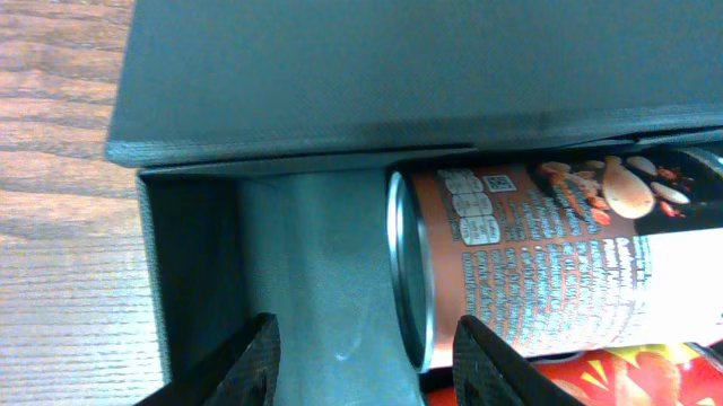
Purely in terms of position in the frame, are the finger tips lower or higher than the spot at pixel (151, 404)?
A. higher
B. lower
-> A. higher
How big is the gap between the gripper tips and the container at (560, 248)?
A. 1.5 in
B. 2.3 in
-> B. 2.3 in
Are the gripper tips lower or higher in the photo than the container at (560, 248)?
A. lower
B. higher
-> A. lower
